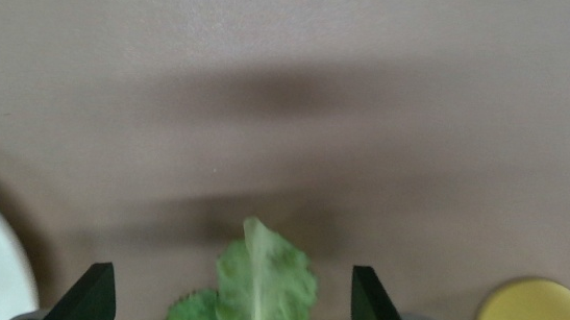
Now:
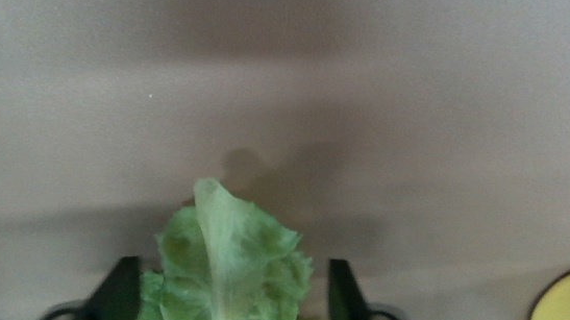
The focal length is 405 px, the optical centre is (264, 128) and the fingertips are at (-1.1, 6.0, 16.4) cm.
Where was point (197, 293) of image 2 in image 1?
[241, 301]
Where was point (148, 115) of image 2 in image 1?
[211, 169]
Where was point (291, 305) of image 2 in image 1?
[303, 309]
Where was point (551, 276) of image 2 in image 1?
[491, 289]
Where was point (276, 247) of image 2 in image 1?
[293, 262]
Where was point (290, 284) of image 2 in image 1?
[302, 293]
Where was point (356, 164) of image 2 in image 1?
[347, 203]
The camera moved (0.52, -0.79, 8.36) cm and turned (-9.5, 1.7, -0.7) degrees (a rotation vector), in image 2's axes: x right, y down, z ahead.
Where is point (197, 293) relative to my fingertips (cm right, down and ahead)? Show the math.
In image 1: (241, 301)
Lens distortion: small
Without the rotation = (241, 301) rotated by (9.5, -1.7, 0.7) degrees = (229, 226)
Shift in y = 226 - 293 = -67 px
Pixels from centre = 226 - 128 = 98 px
Depth = (focal length * move down - pixels from centre * move ahead) / shift = (405 * (-0.79) - 98 * 8.36) / (-67) = (-319.95 - 819.28) / (-67) = -1139.23 / (-67) = 17.0 cm
Right of the camera = (x - centre x) * depth / focal length = (197 - 264) * 17.0 / 405 = -2.8 cm
Down from the camera = (y - centre y) * depth / focal length = (293 - 128) * 17.0 / 405 = 6.9 cm
Offset = (right, down, depth) - fingertips = (-2.8, 6.9, 17.0) - (-1.1, 6.0, 16.4) = (-1.7, 0.9, 0.6) cm
Between the fingers? maybe
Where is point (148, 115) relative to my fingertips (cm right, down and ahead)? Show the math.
In image 1: (211, 169)
Lens distortion: small
Without the rotation = (211, 169) rotated by (9.5, -1.7, 0.7) degrees = (199, 101)
Shift in x = 199 - 148 = 51 px
Pixels from centre = 199 - 264 = -65 px
Depth = (focal length * move right - pixels from centre * move ahead) / shift = (405 * 0.52 - (-65) * 8.36) / 51 = (210.6 - (-543.4)) / 51 = 754 / 51 = 14.8 cm
Right of the camera = (x - centre x) * depth / focal length = (148 - 264) * 14.8 / 405 = -4.2 cm
Down from the camera = (y - centre y) * depth / focal length = (115 - 128) * 14.8 / 405 = -0.5 cm
Offset = (right, down, depth) - fingertips = (-4.2, -0.5, 14.8) - (-1.1, 6.0, 16.4) = (-3.1, -6.5, -1.6) cm
Between the fingers? no
